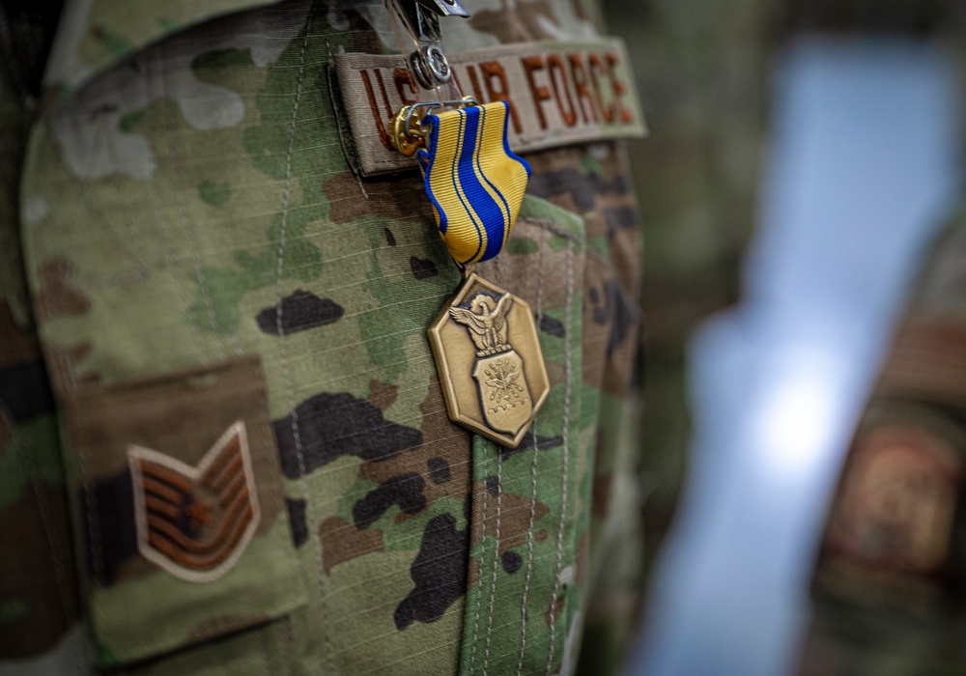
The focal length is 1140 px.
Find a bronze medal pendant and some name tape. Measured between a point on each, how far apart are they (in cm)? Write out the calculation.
Bronze medal pendant: pixel (489, 360), depth ≈ 34.9 cm
Name tape: pixel (489, 75), depth ≈ 37.9 cm
Gap across the image ≈ 9.5 cm
Depth gap = 37.9 − 34.9 = 3.0 cm
Straight-line distance = √(gap across the image² + depth gap²) = √(9.5² + 3.0²) = 10.0 cm
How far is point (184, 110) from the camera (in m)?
0.315
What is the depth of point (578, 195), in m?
0.407
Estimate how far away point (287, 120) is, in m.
0.332
